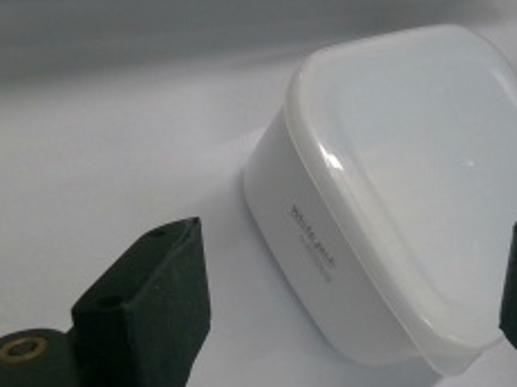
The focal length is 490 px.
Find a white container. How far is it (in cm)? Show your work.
Location: (408, 159)
Edge pixels: (321, 52), (500, 333)
Size in pixels = sqrt((500 - 321)^2 + (333 - 52)^2) = 333 px
Physical size ≈ 10.8 cm
Depth = focal length * physical size / size in pixels = 490 * 10.8 / 333 = 15.9 cm
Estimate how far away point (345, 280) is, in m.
0.17
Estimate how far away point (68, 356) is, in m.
0.07
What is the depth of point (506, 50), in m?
0.34
